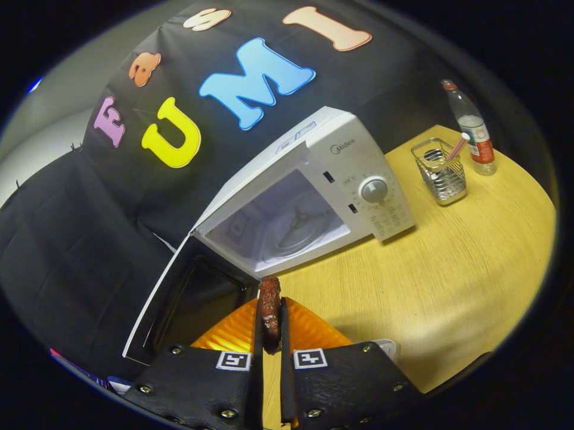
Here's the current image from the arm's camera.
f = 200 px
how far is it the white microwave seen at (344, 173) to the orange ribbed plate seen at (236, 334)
9.2 inches.

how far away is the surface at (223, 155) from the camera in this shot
28.0 inches.

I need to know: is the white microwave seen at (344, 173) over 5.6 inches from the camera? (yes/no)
Yes.

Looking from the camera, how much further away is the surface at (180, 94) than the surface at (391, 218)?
10.6 inches.

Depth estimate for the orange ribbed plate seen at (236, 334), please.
3.1 inches.

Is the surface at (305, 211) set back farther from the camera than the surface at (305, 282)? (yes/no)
Yes.

